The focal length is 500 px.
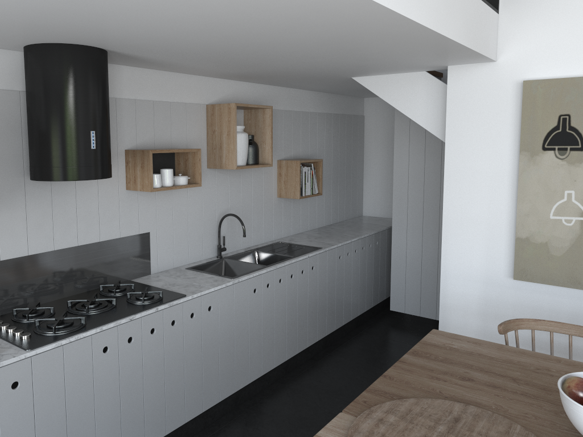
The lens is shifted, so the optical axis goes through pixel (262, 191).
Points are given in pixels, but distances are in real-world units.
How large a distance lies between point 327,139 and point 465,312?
244cm

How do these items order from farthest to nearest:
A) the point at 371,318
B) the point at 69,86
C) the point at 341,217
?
the point at 341,217, the point at 371,318, the point at 69,86

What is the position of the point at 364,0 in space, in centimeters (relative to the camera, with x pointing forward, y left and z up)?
(172, -35, 66)

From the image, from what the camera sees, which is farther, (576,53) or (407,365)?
(576,53)

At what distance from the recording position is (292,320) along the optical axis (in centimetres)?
391

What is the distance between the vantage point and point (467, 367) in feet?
6.70

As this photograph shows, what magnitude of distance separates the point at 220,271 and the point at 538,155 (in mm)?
2301

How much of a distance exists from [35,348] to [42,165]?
0.88 meters

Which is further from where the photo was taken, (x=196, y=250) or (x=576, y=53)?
(x=196, y=250)

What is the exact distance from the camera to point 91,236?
3.09 metres

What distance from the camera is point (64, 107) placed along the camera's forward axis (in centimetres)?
249

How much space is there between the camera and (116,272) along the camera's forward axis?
3.25 meters

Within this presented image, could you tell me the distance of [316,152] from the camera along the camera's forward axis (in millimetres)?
5135

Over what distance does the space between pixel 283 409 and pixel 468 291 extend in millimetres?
1472

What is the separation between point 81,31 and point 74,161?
0.66 metres

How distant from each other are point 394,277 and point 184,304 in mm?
2677

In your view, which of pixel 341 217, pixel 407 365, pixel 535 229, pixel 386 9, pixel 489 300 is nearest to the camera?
pixel 386 9

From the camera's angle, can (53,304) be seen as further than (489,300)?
No

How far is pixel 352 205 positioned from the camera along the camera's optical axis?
19.2 ft

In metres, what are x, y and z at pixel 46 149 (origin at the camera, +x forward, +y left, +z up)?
(2.51, 1.08, 0.21)

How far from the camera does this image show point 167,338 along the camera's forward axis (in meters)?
2.87

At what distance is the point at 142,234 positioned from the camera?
3396 mm

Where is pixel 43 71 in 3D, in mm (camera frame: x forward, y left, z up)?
(2468, 1076, 590)
